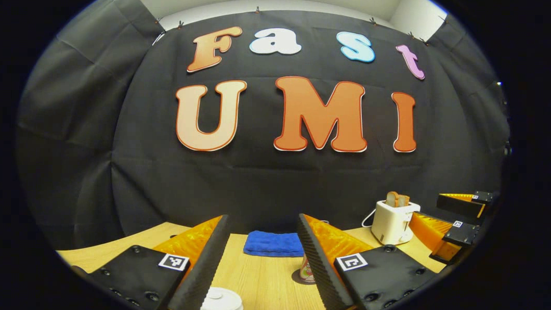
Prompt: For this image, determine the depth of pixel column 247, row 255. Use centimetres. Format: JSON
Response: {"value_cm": 45}

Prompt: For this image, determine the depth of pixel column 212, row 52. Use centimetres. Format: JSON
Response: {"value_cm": 60}

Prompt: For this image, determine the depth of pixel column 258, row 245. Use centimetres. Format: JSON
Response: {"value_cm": 48}

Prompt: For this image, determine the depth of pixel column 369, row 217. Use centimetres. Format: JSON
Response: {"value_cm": 59}

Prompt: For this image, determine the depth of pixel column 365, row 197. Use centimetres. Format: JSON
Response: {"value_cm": 57}

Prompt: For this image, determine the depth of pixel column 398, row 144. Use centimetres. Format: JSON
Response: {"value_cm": 53}

